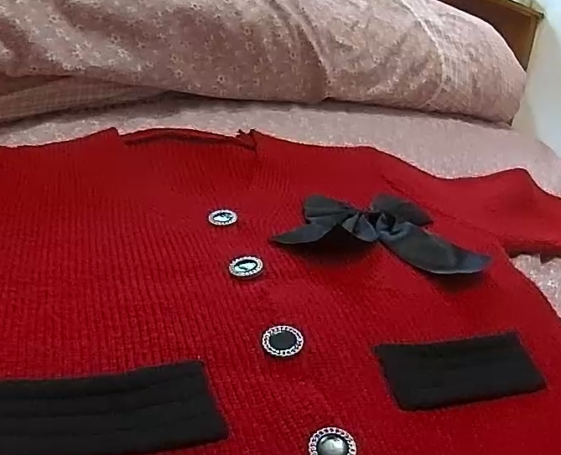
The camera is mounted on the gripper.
**Need to know the nearer one: point 454,279 or the small red knit cardigan seen at 117,357.**
small red knit cardigan seen at 117,357

**Find the difference in distance from the camera, the rolled pink duvet seen at 67,38 versus the black bow seen at 377,227. I need it in inches. Digits only.**
3.3

**Work out how far point 54,93 is from the camera's viewpoint. I need it in inches. Digits only.**
19.9

**What's the distance between the black bow seen at 377,227 and the small red knit cardigan seen at 117,357, in inches? Digits only.**
9.4

